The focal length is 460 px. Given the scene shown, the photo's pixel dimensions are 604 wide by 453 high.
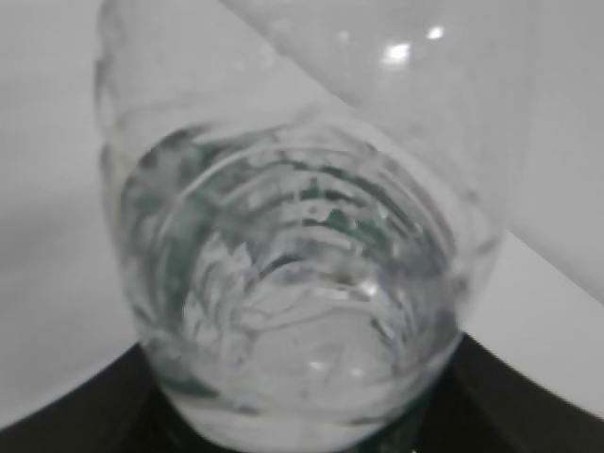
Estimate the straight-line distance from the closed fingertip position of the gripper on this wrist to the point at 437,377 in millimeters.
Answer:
42

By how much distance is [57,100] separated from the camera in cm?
43.3

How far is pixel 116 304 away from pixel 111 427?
0.279 meters

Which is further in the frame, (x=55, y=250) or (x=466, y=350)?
(x=55, y=250)

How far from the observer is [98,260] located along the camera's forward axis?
33.6 centimetres

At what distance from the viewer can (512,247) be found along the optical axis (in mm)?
512

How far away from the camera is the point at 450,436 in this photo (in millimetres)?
82

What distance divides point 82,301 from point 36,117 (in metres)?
0.194

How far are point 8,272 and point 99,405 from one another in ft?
0.938

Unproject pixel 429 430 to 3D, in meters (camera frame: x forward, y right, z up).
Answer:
(0.094, 0.025, -0.044)

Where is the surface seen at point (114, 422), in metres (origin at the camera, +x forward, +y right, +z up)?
(0.065, -0.026, -0.029)

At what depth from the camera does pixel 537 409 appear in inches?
2.73

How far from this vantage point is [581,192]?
45.5cm

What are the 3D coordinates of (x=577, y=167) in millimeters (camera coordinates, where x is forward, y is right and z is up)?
(450, 263, 41)

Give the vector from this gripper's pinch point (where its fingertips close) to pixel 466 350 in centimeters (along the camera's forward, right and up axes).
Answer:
(-3.2, 3.2, -0.2)

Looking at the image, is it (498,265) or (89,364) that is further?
(498,265)

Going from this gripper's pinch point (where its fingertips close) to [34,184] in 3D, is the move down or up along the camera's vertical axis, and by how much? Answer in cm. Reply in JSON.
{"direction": "up", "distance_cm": 4.5}

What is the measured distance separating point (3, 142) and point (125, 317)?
0.190 m

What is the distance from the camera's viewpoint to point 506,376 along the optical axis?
0.265 feet

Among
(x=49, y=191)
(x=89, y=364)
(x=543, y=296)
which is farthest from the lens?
(x=543, y=296)

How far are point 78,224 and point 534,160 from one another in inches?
16.81

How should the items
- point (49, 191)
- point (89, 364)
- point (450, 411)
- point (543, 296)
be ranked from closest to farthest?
point (450, 411)
point (89, 364)
point (49, 191)
point (543, 296)

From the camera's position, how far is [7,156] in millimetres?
371

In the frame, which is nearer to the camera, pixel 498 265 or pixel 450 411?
pixel 450 411

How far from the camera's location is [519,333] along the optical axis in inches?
16.65

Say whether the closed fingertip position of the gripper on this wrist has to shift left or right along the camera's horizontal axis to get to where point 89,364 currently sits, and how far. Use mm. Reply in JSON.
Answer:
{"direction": "left", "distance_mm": 128}
